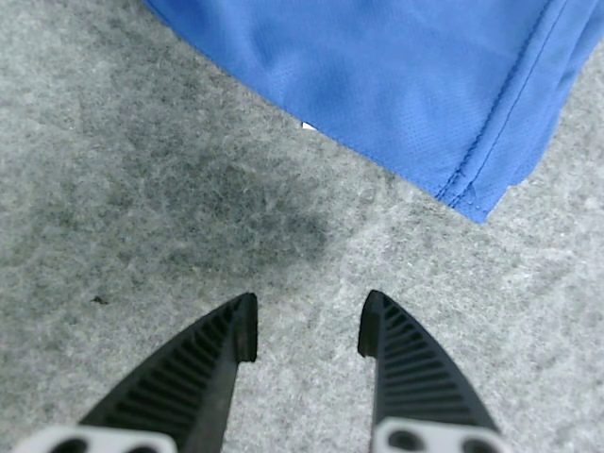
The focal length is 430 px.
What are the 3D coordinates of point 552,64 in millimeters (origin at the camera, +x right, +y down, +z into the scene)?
(95, -58, 159)

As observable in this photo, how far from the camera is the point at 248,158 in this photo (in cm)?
16.0

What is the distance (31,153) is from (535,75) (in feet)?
0.611

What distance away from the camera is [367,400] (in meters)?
0.153

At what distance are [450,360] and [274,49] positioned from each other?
118 millimetres

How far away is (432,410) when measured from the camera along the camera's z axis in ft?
0.278

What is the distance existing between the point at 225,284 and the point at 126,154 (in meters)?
0.060

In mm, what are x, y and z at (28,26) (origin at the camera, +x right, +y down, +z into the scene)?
(-100, -73, 160)

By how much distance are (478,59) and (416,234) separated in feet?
0.226

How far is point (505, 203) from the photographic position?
0.164 m

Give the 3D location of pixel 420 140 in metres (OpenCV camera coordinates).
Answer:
(0.045, -0.029, 0.155)

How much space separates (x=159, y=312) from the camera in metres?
0.152

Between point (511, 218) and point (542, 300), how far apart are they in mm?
32

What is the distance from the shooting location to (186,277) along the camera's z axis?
15.4 centimetres

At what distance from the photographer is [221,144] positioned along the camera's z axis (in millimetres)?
160

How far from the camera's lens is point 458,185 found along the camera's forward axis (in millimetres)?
153

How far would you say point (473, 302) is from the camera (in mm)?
159

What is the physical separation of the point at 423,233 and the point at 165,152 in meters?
0.101
